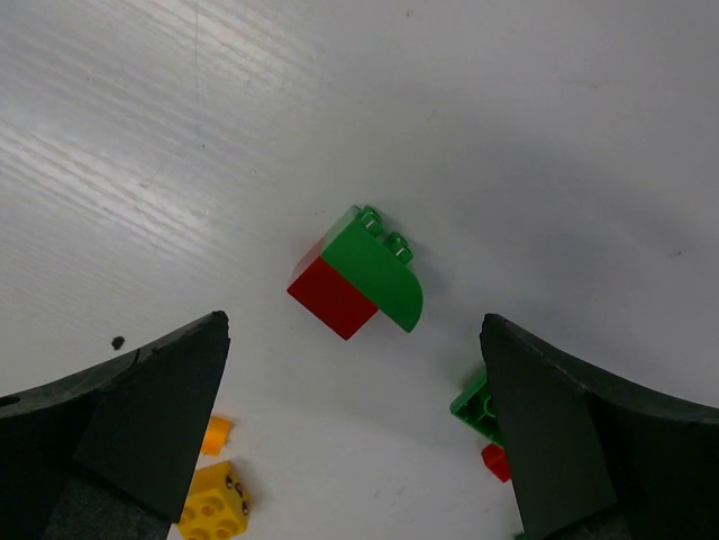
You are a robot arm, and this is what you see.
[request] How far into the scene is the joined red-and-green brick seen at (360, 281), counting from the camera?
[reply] 16.8 centimeters.
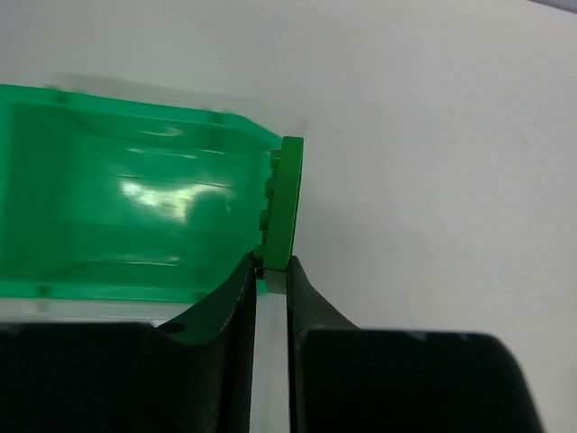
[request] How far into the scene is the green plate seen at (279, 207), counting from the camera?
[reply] 14.4 centimeters.
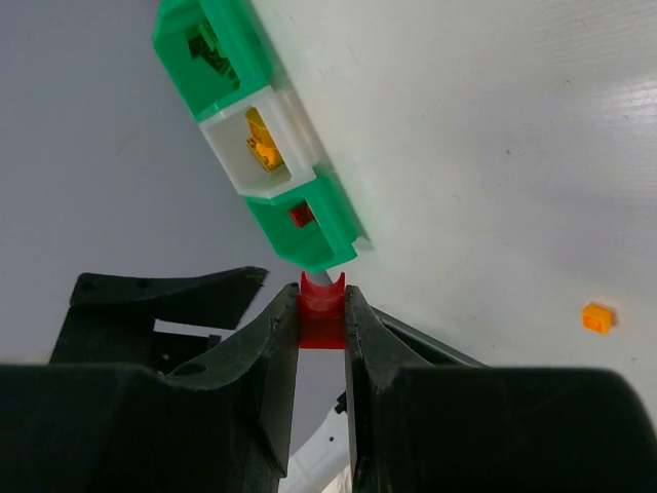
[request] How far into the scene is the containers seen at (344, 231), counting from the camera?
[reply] 53.2 centimeters.
